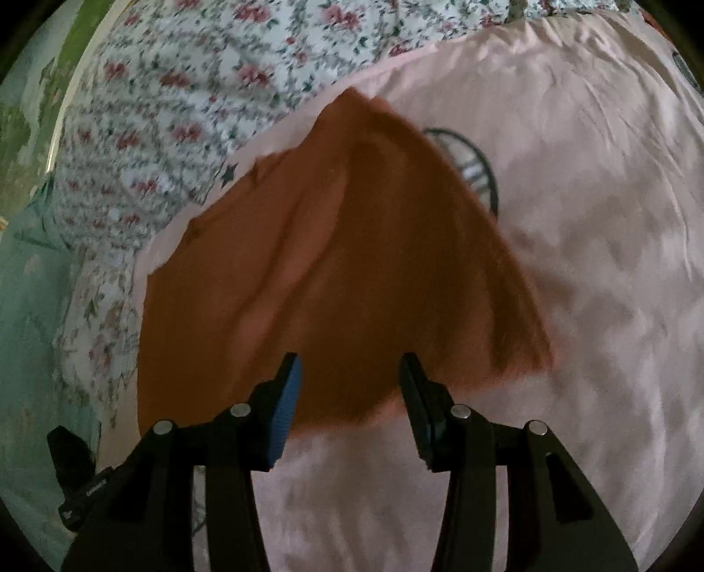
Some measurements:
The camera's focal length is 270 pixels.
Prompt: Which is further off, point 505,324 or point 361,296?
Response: point 361,296

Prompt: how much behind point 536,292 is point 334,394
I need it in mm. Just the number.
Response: 51

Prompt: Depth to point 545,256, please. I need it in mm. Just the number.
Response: 119

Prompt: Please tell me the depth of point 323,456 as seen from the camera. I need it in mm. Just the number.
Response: 167

